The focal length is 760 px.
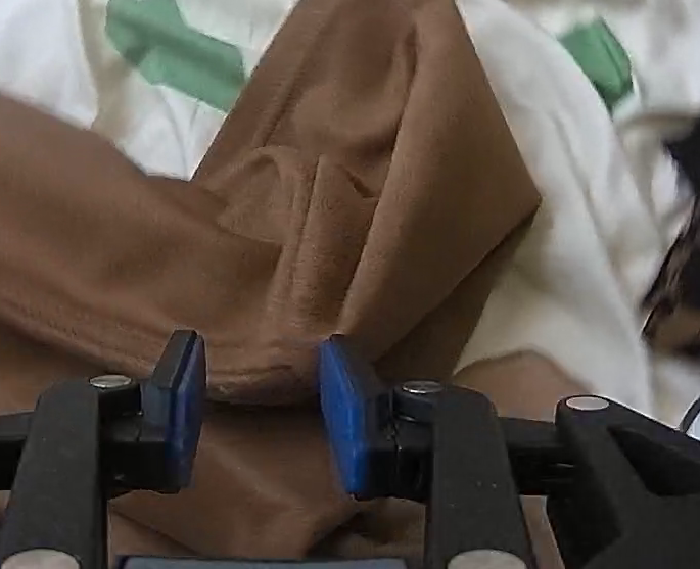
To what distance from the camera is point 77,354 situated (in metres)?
0.24

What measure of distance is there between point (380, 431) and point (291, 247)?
0.14 meters

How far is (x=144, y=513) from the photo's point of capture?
22.8cm

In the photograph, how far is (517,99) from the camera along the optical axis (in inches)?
10.99

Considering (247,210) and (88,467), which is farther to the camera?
(247,210)

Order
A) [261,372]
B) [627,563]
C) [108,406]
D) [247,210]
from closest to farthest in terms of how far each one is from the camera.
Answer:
1. [627,563]
2. [108,406]
3. [261,372]
4. [247,210]

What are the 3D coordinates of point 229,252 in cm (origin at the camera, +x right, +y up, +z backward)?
(-3.8, 1.0, -23.9)

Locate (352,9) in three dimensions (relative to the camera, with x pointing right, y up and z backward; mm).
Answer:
(2, 103, -273)

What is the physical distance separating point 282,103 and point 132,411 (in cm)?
20.1

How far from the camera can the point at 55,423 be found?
8.5cm

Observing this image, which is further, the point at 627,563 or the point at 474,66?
the point at 474,66

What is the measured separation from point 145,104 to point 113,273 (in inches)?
3.36

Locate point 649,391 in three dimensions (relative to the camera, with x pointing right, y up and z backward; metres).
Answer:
(0.103, -0.039, -0.246)

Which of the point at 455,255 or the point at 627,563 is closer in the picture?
the point at 627,563

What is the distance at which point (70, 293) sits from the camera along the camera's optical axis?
0.776 feet

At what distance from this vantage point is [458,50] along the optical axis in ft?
0.80

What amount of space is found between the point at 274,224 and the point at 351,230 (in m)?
0.03

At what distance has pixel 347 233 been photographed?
0.24 m

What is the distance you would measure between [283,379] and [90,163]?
0.10 metres

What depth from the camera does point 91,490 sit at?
71 millimetres

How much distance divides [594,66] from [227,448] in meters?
0.20

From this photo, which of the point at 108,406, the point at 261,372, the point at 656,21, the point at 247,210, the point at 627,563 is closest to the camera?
the point at 627,563

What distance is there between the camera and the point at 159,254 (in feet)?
0.78
